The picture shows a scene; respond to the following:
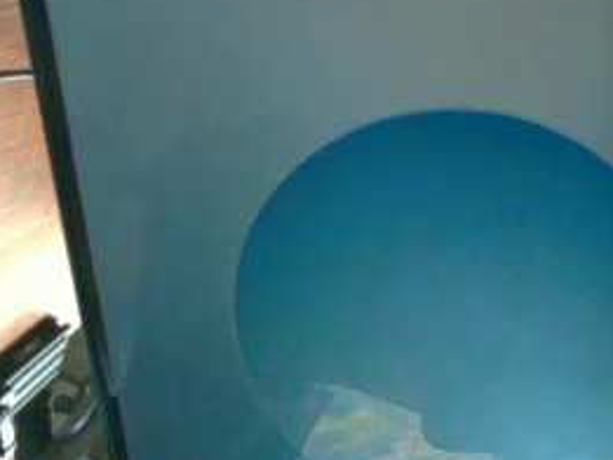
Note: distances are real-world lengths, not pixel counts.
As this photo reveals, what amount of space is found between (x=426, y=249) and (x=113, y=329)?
0.03 metres

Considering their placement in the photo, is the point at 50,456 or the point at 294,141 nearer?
the point at 294,141

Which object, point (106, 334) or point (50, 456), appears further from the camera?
point (50, 456)

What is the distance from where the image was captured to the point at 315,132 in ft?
0.24

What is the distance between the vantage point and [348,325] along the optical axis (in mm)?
81

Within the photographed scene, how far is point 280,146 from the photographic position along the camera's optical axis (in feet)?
0.25

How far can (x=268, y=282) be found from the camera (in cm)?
8.1

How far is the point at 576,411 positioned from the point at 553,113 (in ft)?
0.11

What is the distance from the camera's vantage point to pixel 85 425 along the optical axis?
2.522ft

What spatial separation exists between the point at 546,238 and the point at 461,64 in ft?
0.06

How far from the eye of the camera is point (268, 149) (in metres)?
0.08

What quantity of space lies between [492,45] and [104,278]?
0.04 meters

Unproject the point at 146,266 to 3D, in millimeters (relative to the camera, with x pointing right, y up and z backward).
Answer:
(-16, -4, -83)

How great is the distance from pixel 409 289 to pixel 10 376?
65.2cm

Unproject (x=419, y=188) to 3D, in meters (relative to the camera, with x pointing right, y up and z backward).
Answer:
(0.011, 0.004, -0.074)

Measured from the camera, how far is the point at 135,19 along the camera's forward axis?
7.4 cm

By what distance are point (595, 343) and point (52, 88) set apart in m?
0.06

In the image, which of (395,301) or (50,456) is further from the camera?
(50,456)

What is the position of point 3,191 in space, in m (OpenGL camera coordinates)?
(-0.194, 0.024, -0.555)

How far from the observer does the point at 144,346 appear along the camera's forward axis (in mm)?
86

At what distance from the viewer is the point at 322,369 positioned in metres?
0.08
